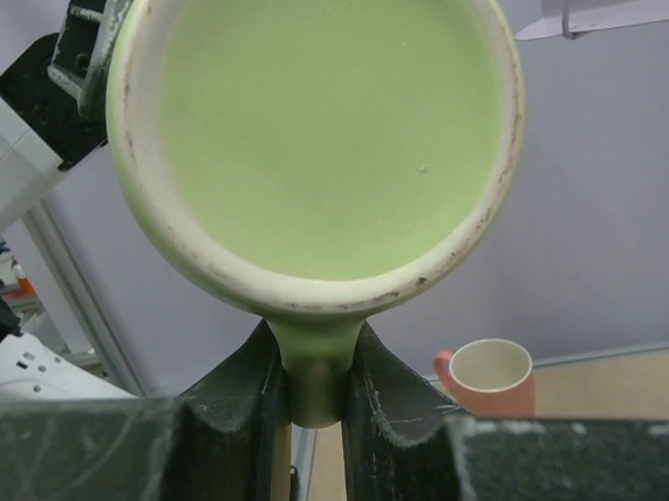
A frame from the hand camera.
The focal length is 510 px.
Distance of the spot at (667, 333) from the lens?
It's roughly 0.668 metres from the lens.
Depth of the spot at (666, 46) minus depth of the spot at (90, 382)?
The spot at (666, 46) sits 0.113 metres further back.
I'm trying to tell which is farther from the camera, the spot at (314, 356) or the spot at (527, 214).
The spot at (527, 214), by depth.
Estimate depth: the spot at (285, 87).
I'd estimate 0.078 metres.
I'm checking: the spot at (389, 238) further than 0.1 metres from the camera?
No
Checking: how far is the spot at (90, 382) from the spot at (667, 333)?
0.685 metres
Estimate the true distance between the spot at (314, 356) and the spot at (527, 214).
approx 0.572 metres
